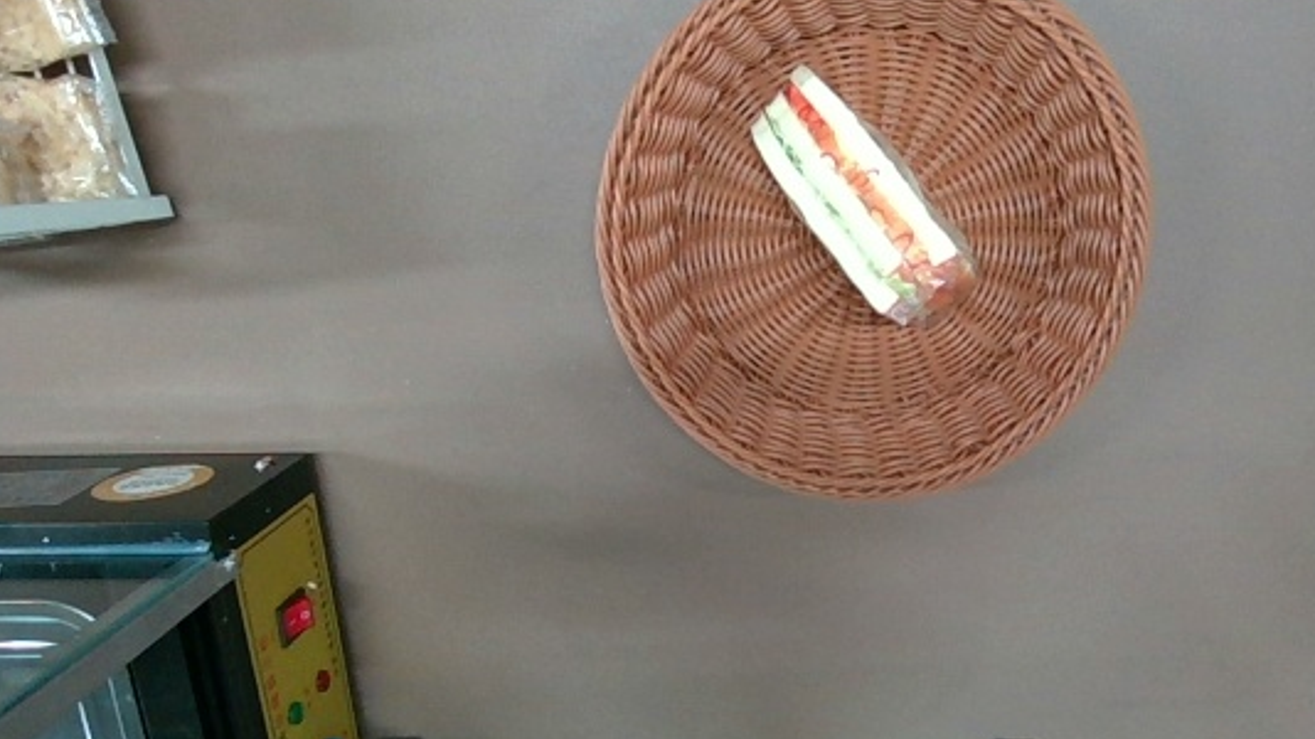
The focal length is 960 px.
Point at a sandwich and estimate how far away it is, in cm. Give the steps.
Position in the image: (855, 200)
Opposite edges: (813, 231), (900, 162)
Span in the image = √((900 − 813)² + (231 − 162)²) = 111 px
True span ≈ 5.2 cm
Distance = focal length × true span / span in the image = 960 × 5.2 / 111 = 45.0 cm
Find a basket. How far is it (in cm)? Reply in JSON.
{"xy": [707, 338], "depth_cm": 56.4}
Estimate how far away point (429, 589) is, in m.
0.63
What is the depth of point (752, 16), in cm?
48.1
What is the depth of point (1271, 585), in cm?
62.7
